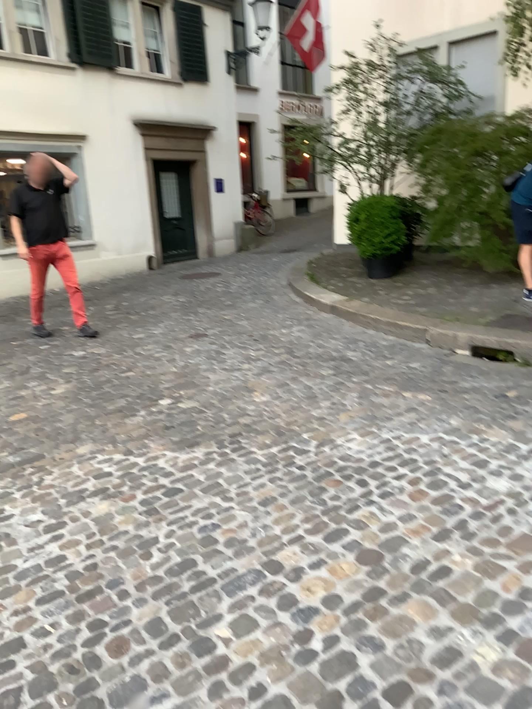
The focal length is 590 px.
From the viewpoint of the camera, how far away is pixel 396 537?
243 centimetres

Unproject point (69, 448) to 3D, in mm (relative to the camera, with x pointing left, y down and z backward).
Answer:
(1173, 571, -3504)

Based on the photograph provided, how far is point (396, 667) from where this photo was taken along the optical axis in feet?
5.94

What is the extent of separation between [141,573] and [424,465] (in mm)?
1480

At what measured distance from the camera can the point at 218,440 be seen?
3.48 meters

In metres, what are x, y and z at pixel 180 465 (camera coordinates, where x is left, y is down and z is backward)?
(0.47, 0.61, -3.21)

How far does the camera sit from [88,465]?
129 inches

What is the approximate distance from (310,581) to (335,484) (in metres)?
0.73

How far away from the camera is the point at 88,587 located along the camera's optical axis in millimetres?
2281

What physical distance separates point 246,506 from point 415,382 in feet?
6.33

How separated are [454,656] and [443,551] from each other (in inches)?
20.7

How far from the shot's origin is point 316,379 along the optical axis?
4.41 m

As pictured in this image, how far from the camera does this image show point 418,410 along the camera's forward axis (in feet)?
12.2

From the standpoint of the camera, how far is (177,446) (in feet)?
11.3

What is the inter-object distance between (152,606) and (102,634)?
0.19m

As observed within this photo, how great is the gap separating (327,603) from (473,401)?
6.86 feet

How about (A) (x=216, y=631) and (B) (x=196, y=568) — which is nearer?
(A) (x=216, y=631)

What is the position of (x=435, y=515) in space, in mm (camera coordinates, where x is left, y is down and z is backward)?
(-727, 705, -2561)

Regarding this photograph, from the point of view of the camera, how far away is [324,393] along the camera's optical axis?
411 centimetres
